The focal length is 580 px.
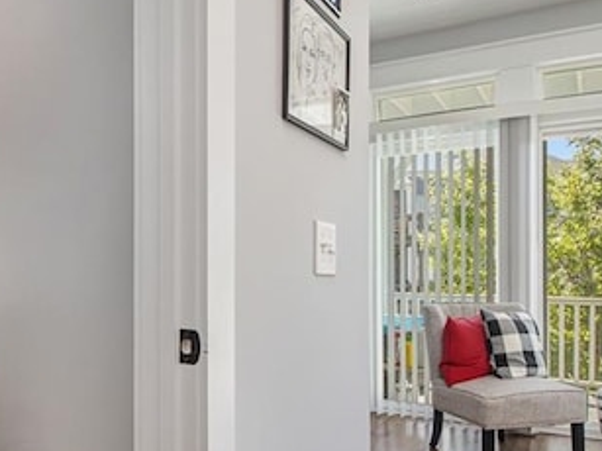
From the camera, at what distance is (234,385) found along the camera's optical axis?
1.00 meters

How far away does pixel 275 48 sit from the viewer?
1.26m

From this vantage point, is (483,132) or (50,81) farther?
(483,132)

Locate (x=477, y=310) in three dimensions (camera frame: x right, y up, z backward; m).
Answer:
(1.10, -0.56, -3.84)

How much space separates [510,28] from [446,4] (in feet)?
1.63

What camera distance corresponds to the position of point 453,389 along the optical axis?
333 cm

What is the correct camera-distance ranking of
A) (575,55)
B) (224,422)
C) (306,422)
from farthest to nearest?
(575,55) → (306,422) → (224,422)

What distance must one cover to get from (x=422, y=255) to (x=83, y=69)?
3.21 m

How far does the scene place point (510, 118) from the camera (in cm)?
424

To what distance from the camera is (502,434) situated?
12.4ft

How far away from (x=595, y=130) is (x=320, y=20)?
10.8 feet

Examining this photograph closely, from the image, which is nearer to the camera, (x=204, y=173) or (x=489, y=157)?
(x=204, y=173)

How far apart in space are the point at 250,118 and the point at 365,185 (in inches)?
29.2

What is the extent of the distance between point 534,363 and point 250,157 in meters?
2.95

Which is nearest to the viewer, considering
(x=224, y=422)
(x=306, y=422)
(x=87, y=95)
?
(x=224, y=422)

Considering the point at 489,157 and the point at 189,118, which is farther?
the point at 489,157

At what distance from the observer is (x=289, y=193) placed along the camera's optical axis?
4.23 feet

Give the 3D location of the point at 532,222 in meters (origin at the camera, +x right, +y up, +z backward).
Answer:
(1.50, -0.01, -4.12)

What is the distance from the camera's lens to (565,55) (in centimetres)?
413

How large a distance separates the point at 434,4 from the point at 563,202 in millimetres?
1579

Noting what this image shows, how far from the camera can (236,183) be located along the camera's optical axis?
107 cm

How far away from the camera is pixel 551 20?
165 inches

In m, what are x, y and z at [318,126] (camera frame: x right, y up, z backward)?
(0.03, 0.23, -1.44)
